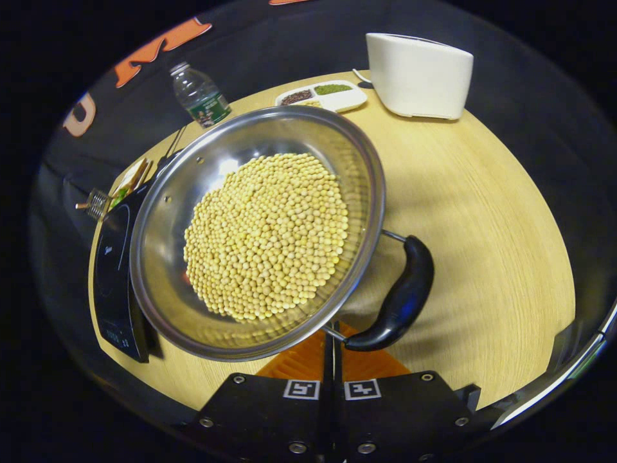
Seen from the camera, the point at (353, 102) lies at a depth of 247 millimetres.
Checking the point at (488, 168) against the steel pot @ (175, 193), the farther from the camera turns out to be the steel pot @ (175, 193).
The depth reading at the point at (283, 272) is 169 millimetres.
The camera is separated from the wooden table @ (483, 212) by 142 millimetres.
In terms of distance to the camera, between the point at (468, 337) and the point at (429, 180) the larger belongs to the point at (429, 180).
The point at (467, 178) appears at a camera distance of 160 millimetres.
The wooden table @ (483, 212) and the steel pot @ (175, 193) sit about 354 millimetres from each other.
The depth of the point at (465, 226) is 144 millimetres.
